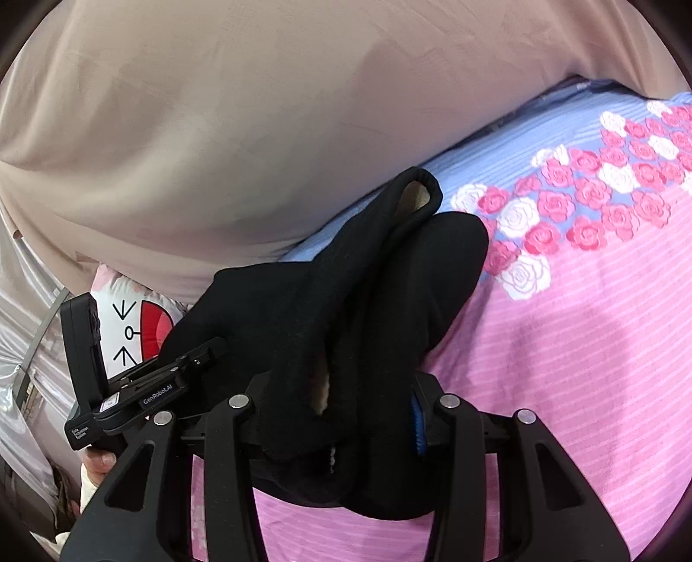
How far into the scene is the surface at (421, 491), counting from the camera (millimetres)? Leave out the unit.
62
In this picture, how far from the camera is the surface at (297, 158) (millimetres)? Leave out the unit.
260
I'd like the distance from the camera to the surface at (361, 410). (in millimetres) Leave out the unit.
78
